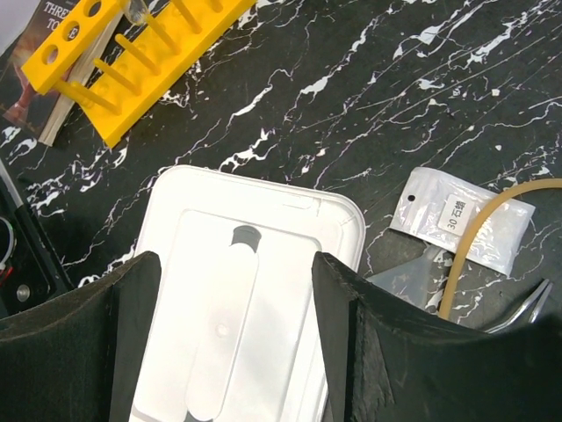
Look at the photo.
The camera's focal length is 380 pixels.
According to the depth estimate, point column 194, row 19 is 15.8 in from the camera.
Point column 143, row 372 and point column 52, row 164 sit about 11.0 in from each other.
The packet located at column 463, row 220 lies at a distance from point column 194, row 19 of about 13.0 in.
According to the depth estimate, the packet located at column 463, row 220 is 12.3 in from the camera.
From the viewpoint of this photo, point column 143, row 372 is 14.6 in away.
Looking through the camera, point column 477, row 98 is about 13.3 in away.
